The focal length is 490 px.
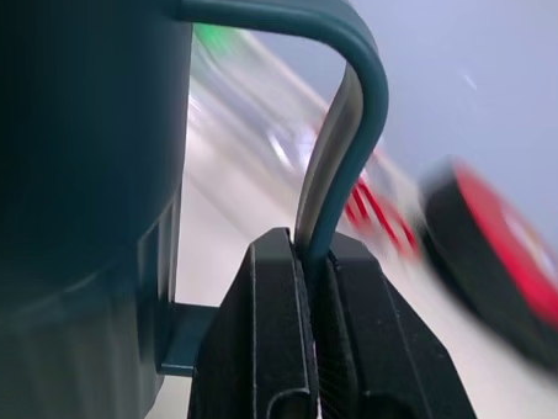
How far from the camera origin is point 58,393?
0.260ft

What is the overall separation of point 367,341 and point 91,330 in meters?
0.043

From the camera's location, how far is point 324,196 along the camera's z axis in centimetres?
7.6

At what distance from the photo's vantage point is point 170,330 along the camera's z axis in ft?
0.338

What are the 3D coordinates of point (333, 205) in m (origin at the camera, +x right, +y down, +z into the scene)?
(0.008, -0.001, 0.076)

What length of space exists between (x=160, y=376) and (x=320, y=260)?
0.050 metres

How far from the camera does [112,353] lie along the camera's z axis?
82mm

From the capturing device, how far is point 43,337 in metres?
0.069

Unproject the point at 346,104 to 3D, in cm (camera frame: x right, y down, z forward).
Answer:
(1.0, -1.5, 7.1)

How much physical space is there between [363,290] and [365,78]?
0.099 ft

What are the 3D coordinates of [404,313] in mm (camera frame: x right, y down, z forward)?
(17, 15, 70)

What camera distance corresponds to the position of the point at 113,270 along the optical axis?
72 millimetres

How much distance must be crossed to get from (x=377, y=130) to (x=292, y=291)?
26 mm

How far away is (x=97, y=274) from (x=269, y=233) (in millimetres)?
30

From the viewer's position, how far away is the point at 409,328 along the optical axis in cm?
6.8

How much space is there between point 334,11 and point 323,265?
39mm

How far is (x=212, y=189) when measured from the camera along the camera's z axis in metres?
0.311

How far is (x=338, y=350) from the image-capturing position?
67mm
